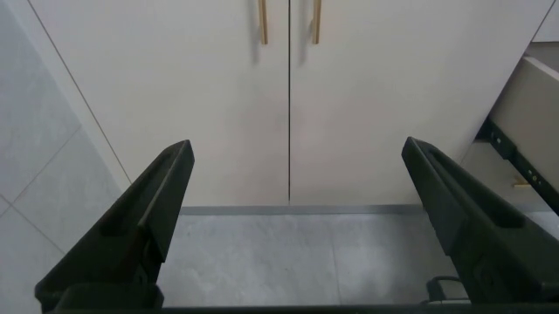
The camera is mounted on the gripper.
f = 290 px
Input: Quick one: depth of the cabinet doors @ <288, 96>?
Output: 21 inches or so.
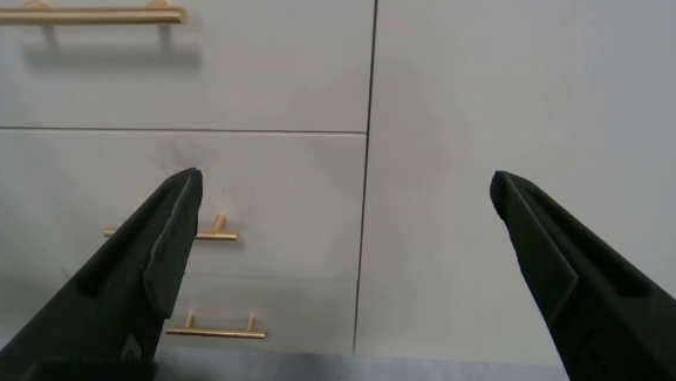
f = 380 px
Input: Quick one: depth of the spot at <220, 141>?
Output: 12 inches or so.
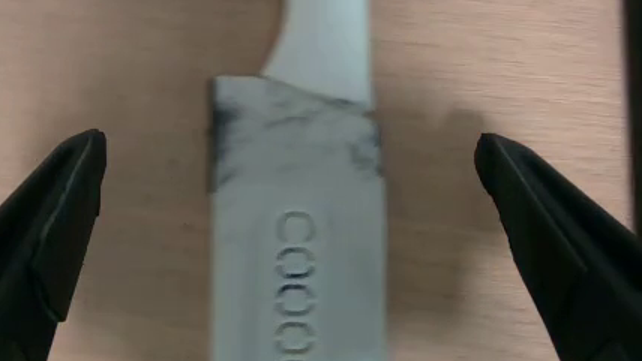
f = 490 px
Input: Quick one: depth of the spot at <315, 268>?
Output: 5 inches or so.
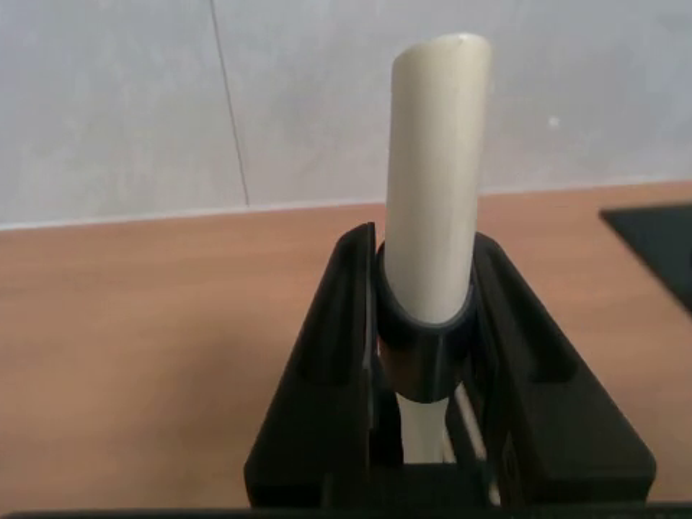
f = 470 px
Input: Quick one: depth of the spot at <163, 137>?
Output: 24 inches or so.
